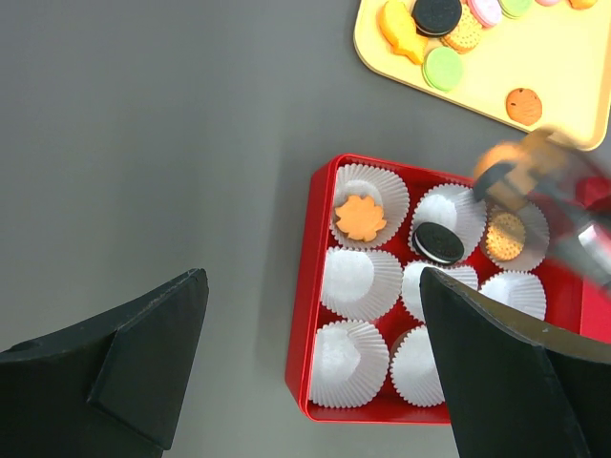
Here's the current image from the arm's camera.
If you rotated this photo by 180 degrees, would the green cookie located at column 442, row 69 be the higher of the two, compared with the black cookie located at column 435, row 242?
No

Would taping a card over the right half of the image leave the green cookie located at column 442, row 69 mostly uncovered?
No

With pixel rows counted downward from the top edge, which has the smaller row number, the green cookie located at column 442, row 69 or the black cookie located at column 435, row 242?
The green cookie

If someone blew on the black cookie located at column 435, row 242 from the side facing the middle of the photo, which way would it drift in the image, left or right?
Right

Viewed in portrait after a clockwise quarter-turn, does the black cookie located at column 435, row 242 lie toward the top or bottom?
Bottom

